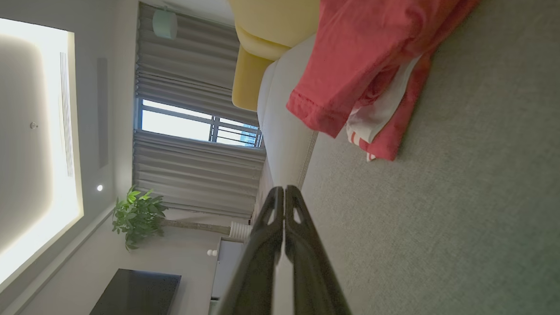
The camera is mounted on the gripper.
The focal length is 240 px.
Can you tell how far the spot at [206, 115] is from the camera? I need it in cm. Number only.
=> 386.2
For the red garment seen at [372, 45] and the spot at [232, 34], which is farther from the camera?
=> spot at [232, 34]
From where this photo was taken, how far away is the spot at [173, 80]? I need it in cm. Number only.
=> 350.6
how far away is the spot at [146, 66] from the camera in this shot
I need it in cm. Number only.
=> 341.7
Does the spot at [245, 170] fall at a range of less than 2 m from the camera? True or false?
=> false
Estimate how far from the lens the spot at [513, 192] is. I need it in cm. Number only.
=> 10.7
